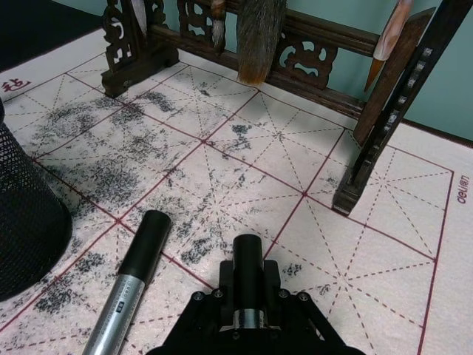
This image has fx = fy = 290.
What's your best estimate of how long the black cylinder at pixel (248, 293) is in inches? 1.5
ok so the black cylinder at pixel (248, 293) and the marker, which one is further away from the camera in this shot marker
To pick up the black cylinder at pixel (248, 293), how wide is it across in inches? 0.6
